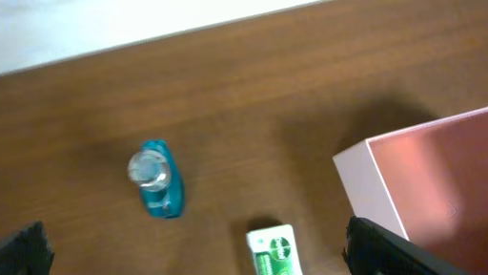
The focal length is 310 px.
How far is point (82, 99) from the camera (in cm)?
47.3
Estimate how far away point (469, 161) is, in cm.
43.0
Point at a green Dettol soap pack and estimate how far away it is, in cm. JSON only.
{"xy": [271, 241], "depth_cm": 37.6}
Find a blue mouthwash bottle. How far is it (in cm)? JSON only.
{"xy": [152, 168], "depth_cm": 26.1}
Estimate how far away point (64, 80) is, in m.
0.48
